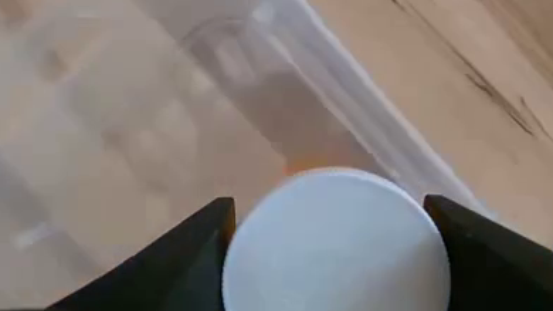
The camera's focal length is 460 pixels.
Query: Could you estimate how far the white-capped medicine bottle located at (335,264) is from the camera? Report lengths in cm.
Result: About 8.9 centimeters.
Query: In this photo, does the surface at (199,259) lie less than 5 centimeters from the point the shot was taken from? Write 1 for yes and 0 for no.
Result: 0
Query: closest to cam between the surface at (295,223) and the surface at (399,105)?
Result: The surface at (295,223).
